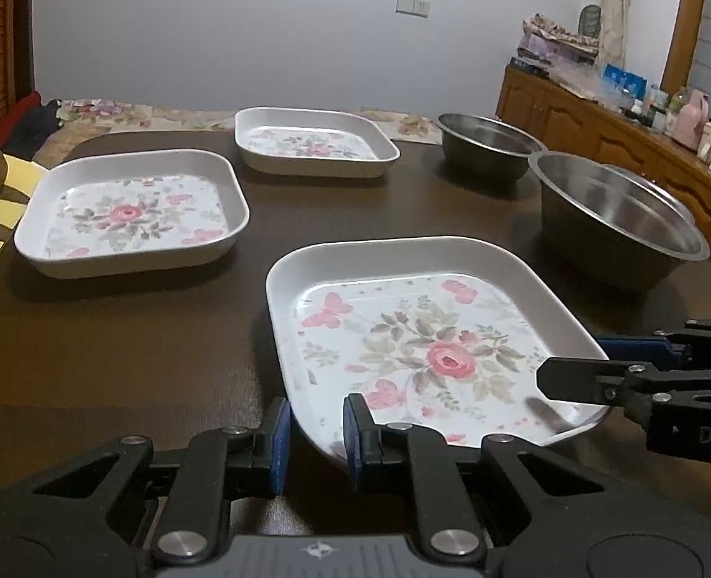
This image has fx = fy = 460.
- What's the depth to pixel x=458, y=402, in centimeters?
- Its depth is about 18.4 centimeters.
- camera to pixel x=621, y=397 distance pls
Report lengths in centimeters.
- The camera is 15.8 centimeters from pixel x=621, y=397.
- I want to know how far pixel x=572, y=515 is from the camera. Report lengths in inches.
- Pixel x=572, y=515 sits about 2.5 inches away.
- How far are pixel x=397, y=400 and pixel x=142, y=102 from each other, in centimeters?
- About 225.9 centimeters apart.
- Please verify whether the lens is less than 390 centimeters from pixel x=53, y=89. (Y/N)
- Y
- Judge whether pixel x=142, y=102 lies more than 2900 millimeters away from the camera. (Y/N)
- N
